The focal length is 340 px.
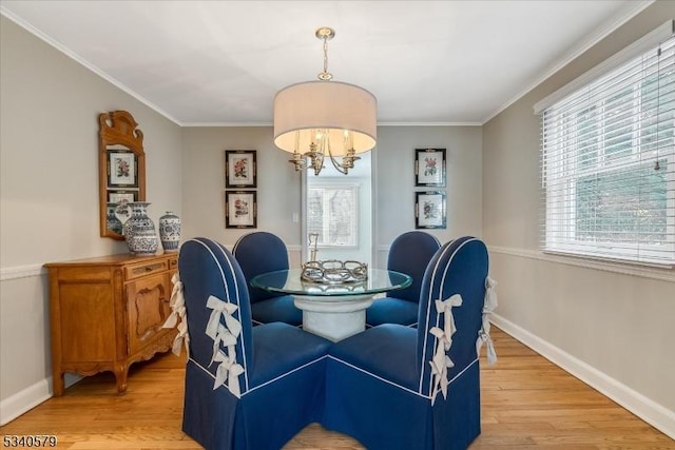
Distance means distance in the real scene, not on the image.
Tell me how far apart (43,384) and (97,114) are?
1888 mm

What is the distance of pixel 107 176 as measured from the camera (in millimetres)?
2674

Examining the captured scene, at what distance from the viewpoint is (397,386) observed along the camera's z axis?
1452 millimetres

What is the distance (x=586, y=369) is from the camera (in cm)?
230

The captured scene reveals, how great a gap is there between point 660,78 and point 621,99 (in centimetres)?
26

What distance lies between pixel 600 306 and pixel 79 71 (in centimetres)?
387

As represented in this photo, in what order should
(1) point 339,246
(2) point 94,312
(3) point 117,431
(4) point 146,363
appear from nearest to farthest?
(3) point 117,431
(2) point 94,312
(4) point 146,363
(1) point 339,246

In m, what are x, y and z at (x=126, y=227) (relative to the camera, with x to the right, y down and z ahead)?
(-1.61, 0.02, 2.63)

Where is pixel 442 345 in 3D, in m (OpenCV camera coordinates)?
(0.41, 0.47, 1.34)

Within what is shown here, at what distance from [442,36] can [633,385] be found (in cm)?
235

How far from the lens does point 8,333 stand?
6.27 ft

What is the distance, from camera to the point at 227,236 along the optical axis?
4.01 m

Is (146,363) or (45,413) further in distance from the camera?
(146,363)

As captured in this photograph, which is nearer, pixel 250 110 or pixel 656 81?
pixel 656 81

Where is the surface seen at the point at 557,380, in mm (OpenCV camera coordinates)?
(1494, 1061, 2340)

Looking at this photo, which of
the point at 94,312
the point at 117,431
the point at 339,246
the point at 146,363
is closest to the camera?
the point at 117,431

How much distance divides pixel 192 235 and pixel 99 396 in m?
2.10

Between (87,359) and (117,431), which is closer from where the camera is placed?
(117,431)

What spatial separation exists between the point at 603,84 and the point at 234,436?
2.86 m

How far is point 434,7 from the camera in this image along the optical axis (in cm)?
190

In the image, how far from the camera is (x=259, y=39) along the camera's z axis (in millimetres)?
2207

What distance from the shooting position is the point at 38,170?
82.6 inches

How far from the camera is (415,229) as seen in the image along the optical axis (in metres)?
4.00
